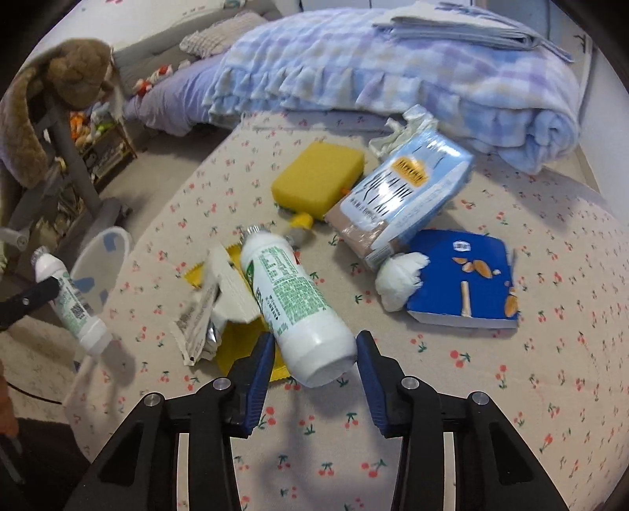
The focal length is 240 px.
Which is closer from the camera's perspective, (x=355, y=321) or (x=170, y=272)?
(x=355, y=321)

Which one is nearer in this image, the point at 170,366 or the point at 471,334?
the point at 471,334

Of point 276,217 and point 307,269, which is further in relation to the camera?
point 276,217

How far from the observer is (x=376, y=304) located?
177mm

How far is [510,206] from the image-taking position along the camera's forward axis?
19.8 cm

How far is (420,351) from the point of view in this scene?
0.155 metres

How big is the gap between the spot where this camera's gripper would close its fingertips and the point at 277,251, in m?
0.059

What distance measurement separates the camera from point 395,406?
0.227 feet

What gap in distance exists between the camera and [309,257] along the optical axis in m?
0.204

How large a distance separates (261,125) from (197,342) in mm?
334

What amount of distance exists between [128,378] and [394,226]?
273 millimetres

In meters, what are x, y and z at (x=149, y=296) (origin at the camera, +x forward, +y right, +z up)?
(0.211, -0.176, -0.021)

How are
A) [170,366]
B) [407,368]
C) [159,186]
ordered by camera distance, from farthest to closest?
[159,186] → [170,366] → [407,368]

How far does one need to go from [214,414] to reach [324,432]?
10.7 cm

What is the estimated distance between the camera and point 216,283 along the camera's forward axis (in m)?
0.139

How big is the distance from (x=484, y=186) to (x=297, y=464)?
1.059 ft

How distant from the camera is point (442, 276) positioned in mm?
157

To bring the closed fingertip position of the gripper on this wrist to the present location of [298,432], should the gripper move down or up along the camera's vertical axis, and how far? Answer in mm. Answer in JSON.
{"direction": "down", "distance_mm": 70}

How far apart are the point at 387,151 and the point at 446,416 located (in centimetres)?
22.6

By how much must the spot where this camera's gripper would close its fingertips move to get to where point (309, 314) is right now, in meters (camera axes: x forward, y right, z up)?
(-0.014, -0.004, 0.018)

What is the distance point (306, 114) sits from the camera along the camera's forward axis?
31.0 centimetres

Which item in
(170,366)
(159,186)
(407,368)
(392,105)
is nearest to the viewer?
(407,368)

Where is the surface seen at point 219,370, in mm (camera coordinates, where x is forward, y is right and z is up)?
(168, -75, -73)

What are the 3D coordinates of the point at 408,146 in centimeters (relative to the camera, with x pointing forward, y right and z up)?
(16.0, 7.2, 10.2)

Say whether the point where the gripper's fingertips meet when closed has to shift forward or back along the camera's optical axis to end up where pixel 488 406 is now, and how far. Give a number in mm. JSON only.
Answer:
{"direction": "back", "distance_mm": 72}

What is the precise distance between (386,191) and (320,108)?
23.3 cm

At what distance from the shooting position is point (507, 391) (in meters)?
0.125
